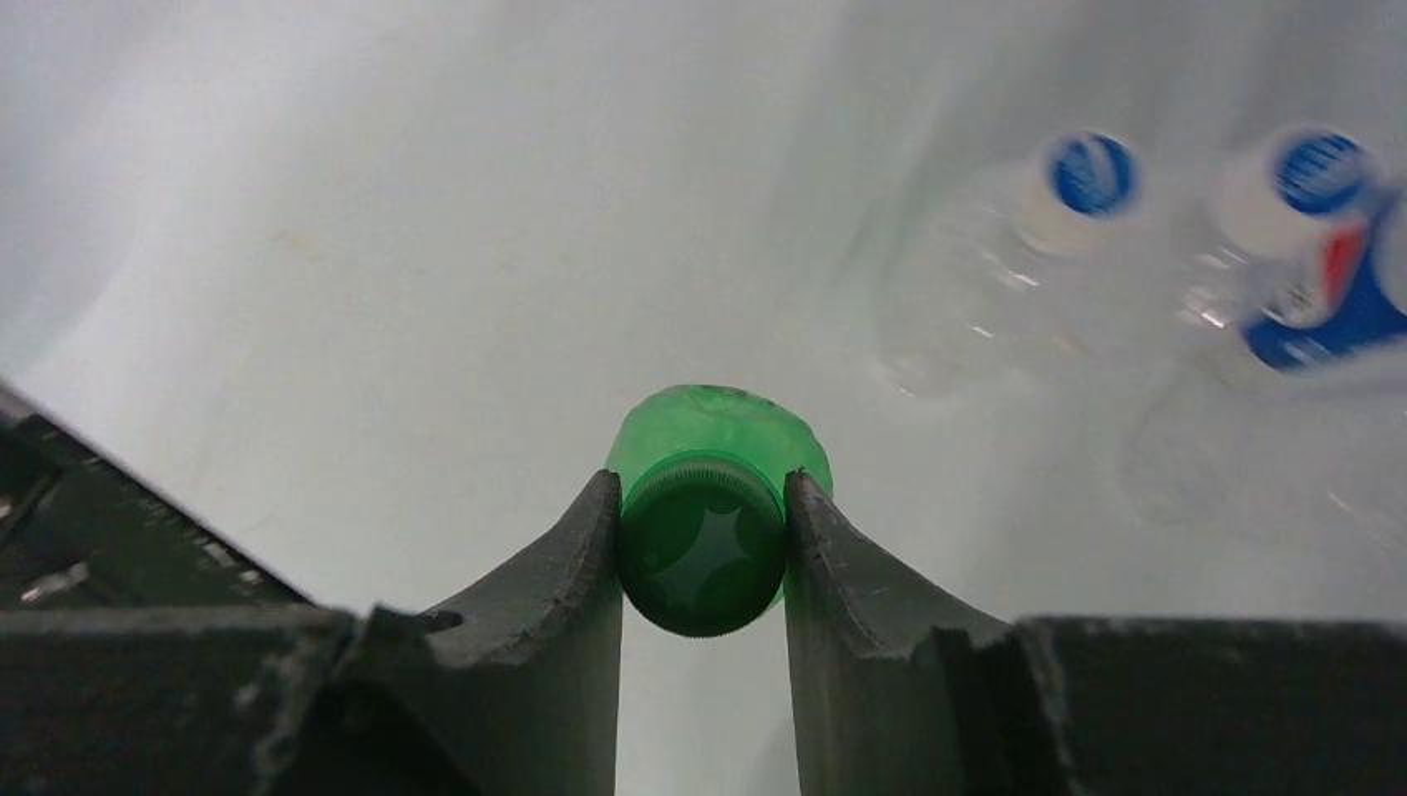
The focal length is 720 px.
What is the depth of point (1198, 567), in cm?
37.7
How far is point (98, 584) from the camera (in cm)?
40.5
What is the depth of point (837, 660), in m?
0.08
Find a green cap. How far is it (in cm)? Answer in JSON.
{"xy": [701, 539], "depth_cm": 12.1}
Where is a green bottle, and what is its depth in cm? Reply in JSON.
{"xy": [710, 446], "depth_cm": 13.7}
